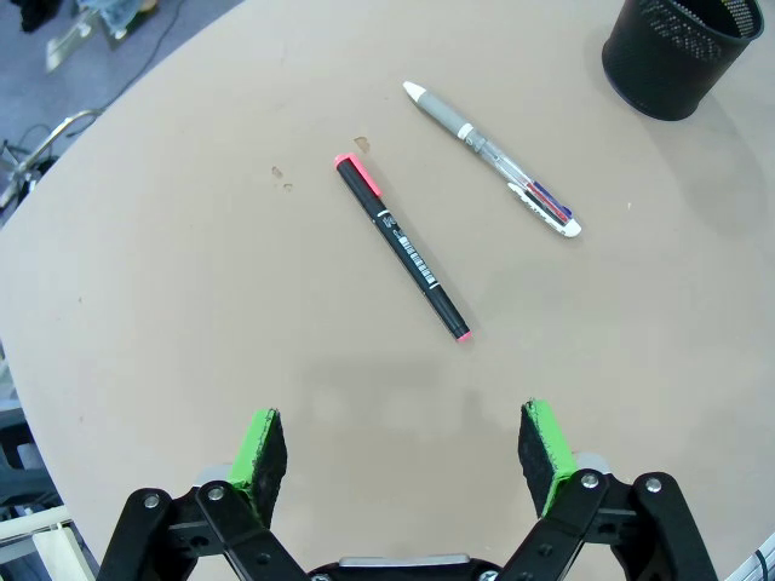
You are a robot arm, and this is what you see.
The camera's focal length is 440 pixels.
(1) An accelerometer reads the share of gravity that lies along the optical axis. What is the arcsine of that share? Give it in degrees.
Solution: 79
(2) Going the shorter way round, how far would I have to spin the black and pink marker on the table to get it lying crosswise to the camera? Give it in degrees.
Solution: 57
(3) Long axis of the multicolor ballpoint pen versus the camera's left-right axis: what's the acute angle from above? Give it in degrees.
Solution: 46
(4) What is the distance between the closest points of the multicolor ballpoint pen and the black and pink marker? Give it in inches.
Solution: 2.0
